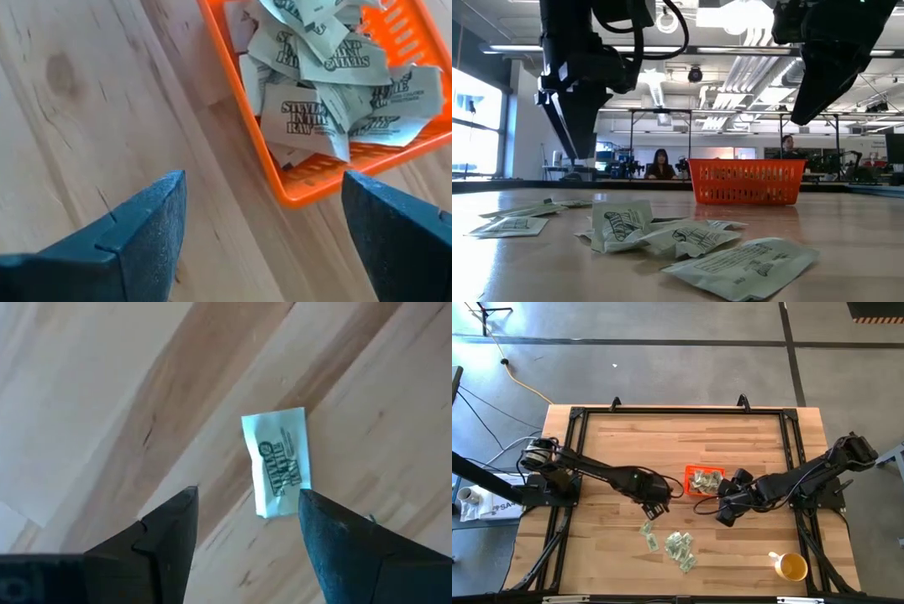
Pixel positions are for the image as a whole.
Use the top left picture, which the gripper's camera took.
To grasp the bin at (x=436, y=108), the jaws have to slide right.
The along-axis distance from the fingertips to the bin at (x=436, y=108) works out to 6.6 centimeters.
